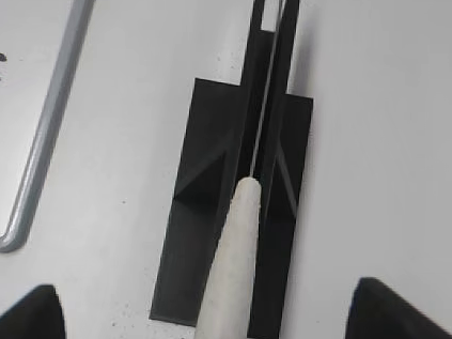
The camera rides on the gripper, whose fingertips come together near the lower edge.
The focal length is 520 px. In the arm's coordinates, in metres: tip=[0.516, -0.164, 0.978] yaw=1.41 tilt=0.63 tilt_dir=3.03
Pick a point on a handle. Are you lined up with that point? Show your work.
Handle: at (223, 328)
Going straight down, the gripper lands at: (212, 320)
Gap right in the picture ≈ 0.004 m
Gap up in the picture ≈ -0.002 m
Picture right, in the arm's axes = (cos(yaw), sin(yaw)) = (cos(1.41), sin(1.41)) = (0.160, 0.987)
Picture up, in the arm's axes = (-sin(yaw), cos(yaw)) = (-0.987, 0.160)
Move = gap right × picture right + gap up × picture up = 0.004 × (0.160, 0.987) + (-0.002) × (-0.987, 0.160) = (0.003, 0.004) m
Target = tip + move = (0.516, -0.164) + (0.003, 0.004) = (0.519, -0.160) m
Length of the move = √(0.003² + 0.004²) = 0.005 m
Lined up (within 0.02 m)? 0.005 < 0.02, so yes
